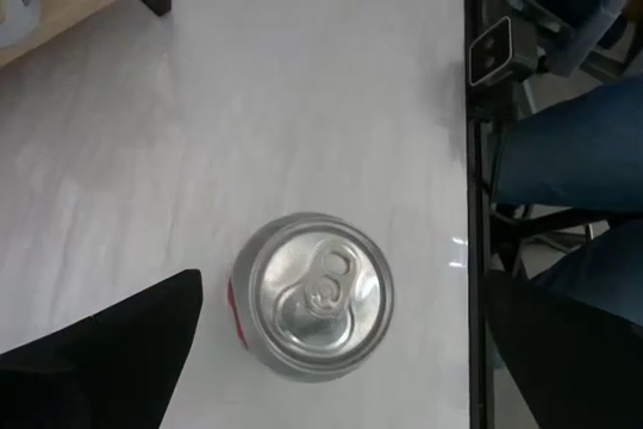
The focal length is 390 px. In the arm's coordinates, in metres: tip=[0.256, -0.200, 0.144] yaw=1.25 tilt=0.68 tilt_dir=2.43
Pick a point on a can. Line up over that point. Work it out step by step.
Can: pixel (312, 299)
Going straight down, the gripper lands at: (314, 291)
Offset right in the image ~ -0.001 m
Offset up in the image ~ -0.003 m
Image right, in the arm's axes = (cos(yaw), sin(yaw)) = (cos(1.25), sin(1.25)) = (0.315, 0.949)
Image up, in the arm's axes = (-sin(yaw), cos(yaw)) = (-0.949, 0.315)
Move = offset right * image right + offset up * image up = -0.001 * (0.315, 0.949) + (-0.003) * (-0.949, 0.315) = (0.003, -0.002) m
Target = tip + move = (0.256, -0.200) + (0.003, -0.002) = (0.259, -0.202) m
Length of the move = sqrt(0.003**2 + (-0.002)**2) = 0.004 m
Lined up before moving (within 0.02 m)? 0.004 < 0.02, so yes
